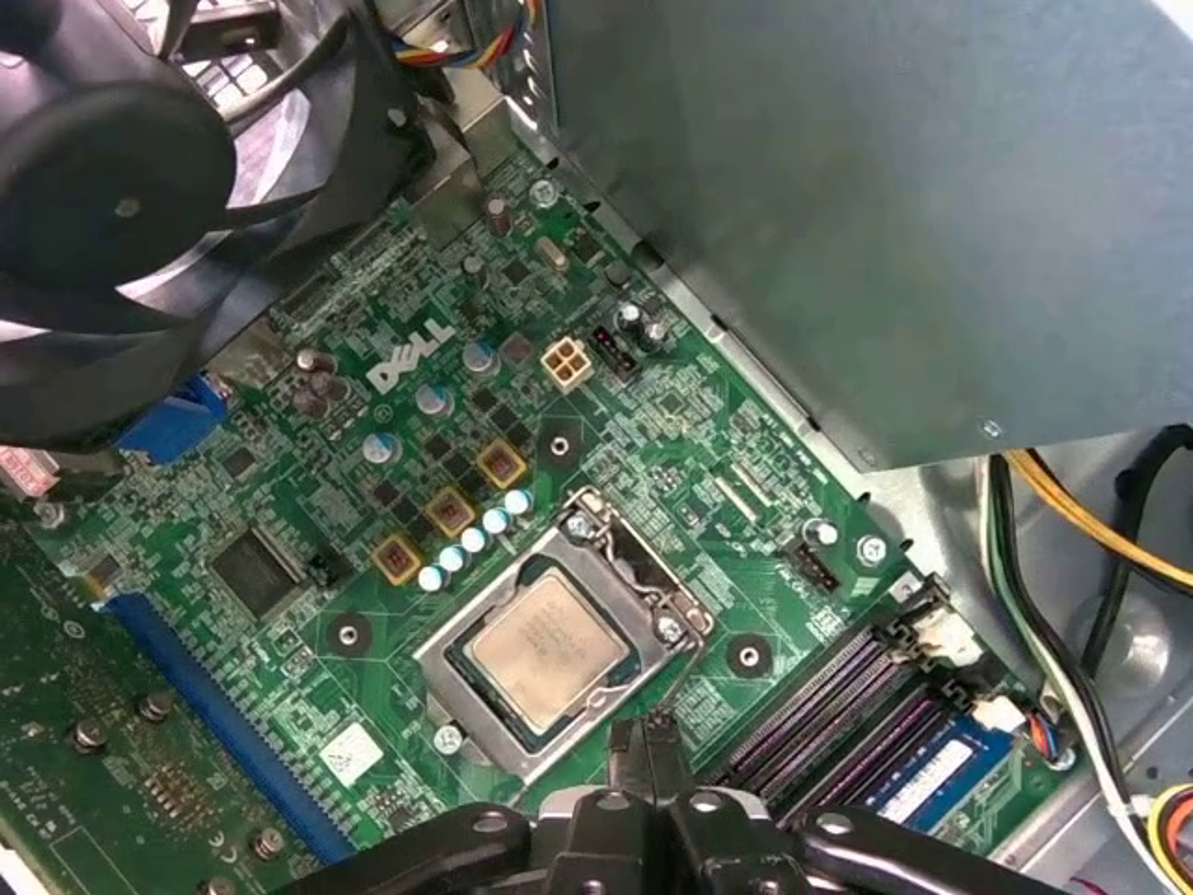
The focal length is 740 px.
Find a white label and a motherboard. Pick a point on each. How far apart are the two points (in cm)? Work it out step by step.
White label: at (349, 754), depth ≈ 19.3 cm
Motherboard: at (491, 517), depth ≈ 19.1 cm
Difference across the image ≈ 7.3 cm
Depth difference = 19.3 - 19.1 = 0.2 cm
Straight-line distance = sqrt(difference across the image^2 + depth difference^2) = sqrt(7.3^2 + 0.2^2) = 7.3 cm
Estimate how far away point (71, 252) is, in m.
0.10
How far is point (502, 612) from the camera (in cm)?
19.1
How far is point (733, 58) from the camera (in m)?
0.12
